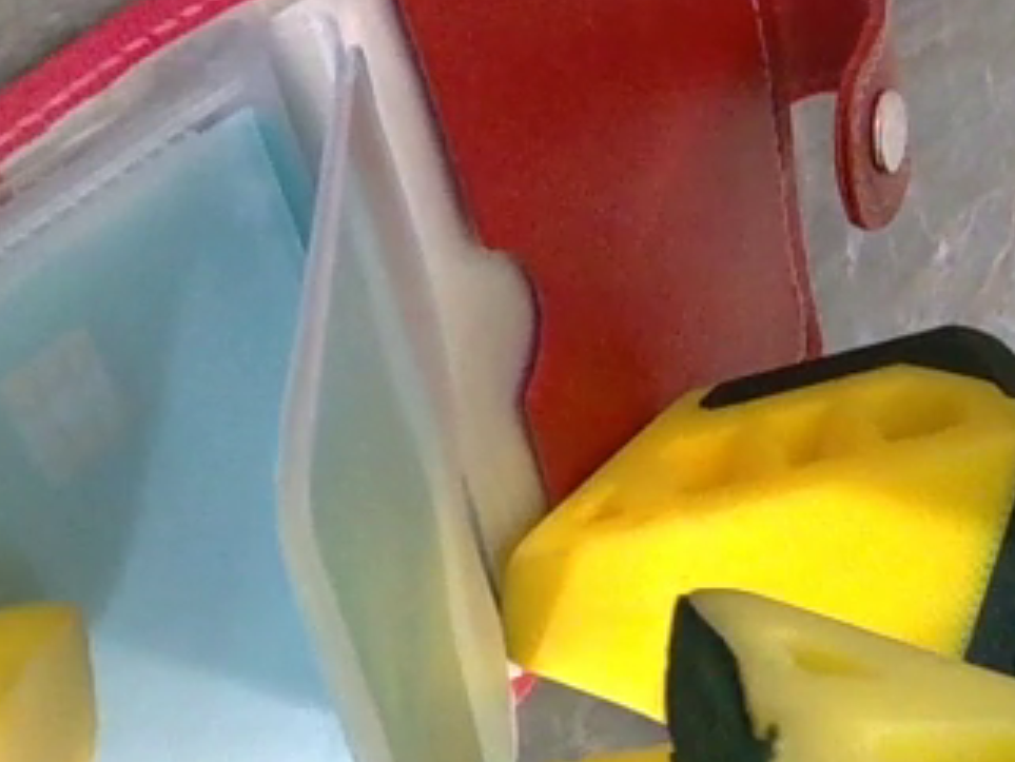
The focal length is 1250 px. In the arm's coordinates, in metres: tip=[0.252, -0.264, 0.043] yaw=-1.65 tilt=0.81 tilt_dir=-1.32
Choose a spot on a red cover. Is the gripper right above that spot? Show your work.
Red cover: pixel (615, 52)
Going straight down, the gripper lands at: (190, 550)
Gap right in the image ≈ 0.063 m
Gap up in the image ≈ 0.039 m
Image right, in the arm's axes = (cos(yaw), sin(yaw)) = (cos(-1.65), sin(-1.65)) = (-0.079, -0.997)
Image up, in the arm's axes = (-sin(yaw), cos(yaw)) = (0.997, -0.079)
Move = gap right * image right + gap up * image up = 0.063 * (-0.079, -0.997) + 0.039 * (0.997, -0.079) = (0.034, -0.066) m
Target = tip + move = (0.252, -0.264) + (0.034, -0.066) = (0.286, -0.330) m
Distance to move = sqrt(0.034^2 + (-0.066)^2) = 0.074 m
Lined up (within 0.02 m)? 0.074 >= 0.02, so no
